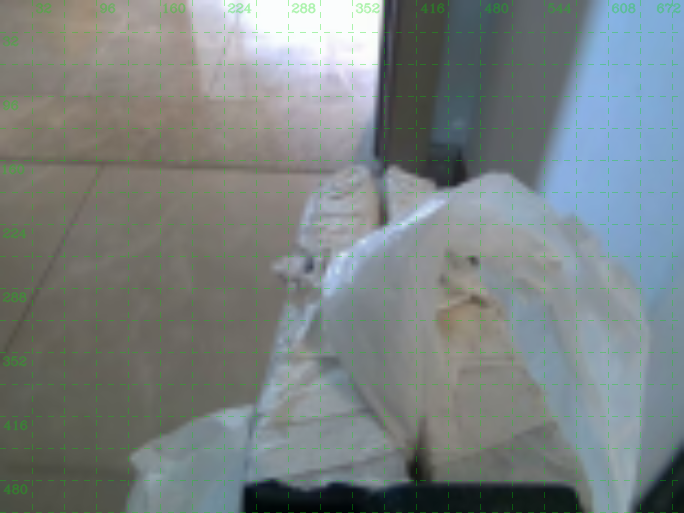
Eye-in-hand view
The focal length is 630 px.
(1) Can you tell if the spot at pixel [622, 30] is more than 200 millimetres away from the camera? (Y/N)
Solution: Y
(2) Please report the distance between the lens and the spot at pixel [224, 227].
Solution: 1094 millimetres
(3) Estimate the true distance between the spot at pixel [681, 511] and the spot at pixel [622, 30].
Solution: 471 millimetres
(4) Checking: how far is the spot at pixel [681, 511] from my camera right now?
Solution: 646 millimetres
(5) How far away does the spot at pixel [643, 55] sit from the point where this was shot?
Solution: 485 millimetres
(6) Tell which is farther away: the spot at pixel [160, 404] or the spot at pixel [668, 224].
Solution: The spot at pixel [160, 404]
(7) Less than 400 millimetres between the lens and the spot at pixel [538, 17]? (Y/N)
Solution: N
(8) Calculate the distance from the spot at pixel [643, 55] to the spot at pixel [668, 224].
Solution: 137 millimetres
